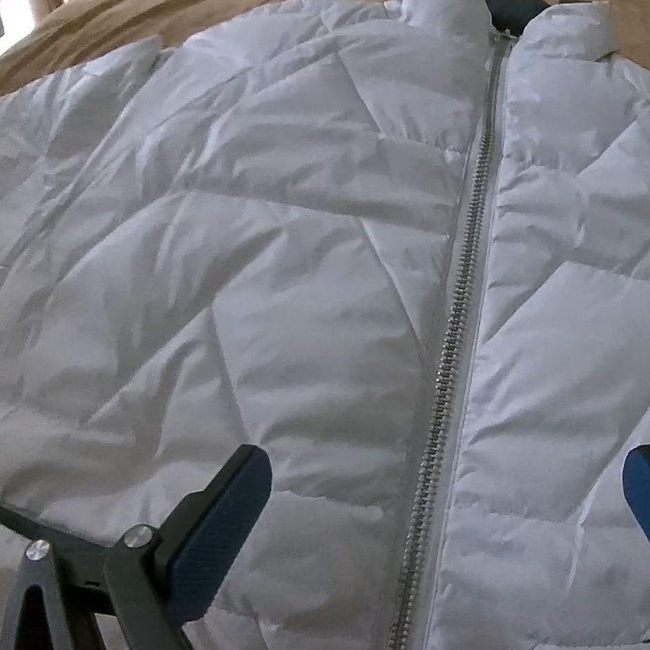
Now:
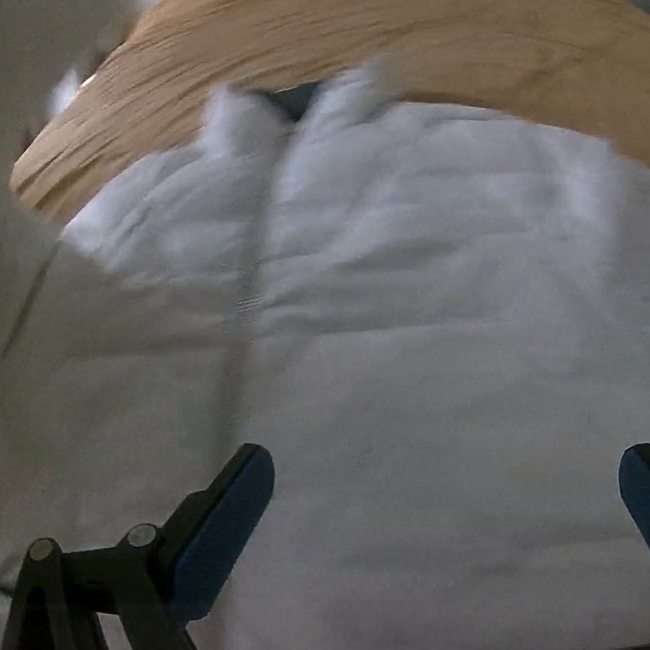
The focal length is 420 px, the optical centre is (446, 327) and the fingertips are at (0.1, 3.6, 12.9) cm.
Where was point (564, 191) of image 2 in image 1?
out of view
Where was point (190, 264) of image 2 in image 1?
[401, 125]
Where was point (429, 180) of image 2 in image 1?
out of view
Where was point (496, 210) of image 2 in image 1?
out of view
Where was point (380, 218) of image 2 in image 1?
[634, 165]
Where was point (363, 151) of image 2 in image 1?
[608, 90]
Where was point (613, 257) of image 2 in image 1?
out of view
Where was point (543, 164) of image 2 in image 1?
out of view
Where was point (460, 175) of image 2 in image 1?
out of view
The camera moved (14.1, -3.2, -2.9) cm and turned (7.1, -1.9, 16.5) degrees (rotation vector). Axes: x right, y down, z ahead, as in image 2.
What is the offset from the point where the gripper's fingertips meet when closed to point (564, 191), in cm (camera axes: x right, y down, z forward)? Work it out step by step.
In image 1: out of view, so can't triangulate
Depth ≈ 27.4 cm
Right of the camera ≈ 8.3 cm
Down from the camera ≈ -9.5 cm
From the fingertips = (right, down, depth) - fingertips = (8.3, -9.5, 27.4) - (0.1, 3.6, 12.9) = (8.2, -13.1, 14.5) cm
Between the fingers? no
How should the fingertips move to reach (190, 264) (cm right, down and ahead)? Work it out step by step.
In image 1: (401, 125)
Lens distortion: too large to triangulate
Depth ≈ 26.1 cm
Right of the camera ≈ -18.5 cm
Down from the camera ≈ -4.6 cm
From the fingertips = (right, down, depth) - fingertips = (-18.5, -4.6, 26.1) - (0.1, 3.6, 12.9) = (-18.6, -8.2, 13.2) cm
Between the fingers? no
